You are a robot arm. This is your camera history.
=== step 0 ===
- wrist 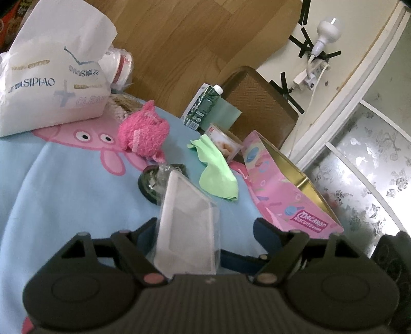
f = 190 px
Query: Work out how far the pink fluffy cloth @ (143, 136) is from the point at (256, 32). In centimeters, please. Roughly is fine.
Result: 46 centimetres.
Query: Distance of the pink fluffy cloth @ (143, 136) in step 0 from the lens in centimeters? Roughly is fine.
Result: 20 centimetres.
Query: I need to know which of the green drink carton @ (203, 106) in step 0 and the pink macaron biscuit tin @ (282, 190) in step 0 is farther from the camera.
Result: The green drink carton.
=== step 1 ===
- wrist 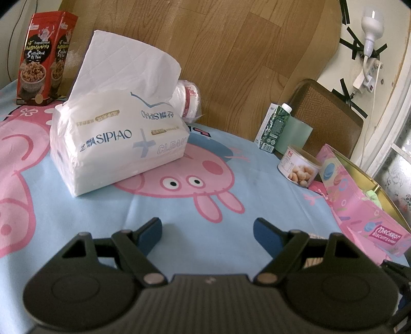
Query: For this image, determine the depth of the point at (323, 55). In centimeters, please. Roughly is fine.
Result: 39 centimetres.
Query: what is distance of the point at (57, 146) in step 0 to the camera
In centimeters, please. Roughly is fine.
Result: 14 centimetres.
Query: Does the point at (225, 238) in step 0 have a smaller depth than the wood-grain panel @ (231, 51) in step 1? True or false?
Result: True.
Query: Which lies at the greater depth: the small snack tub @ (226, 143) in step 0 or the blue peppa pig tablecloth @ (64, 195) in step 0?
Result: The small snack tub.
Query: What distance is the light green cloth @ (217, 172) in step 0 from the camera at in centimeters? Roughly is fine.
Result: 32 centimetres.
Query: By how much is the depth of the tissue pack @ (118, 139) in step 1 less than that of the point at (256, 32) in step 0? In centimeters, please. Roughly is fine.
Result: 26 centimetres.
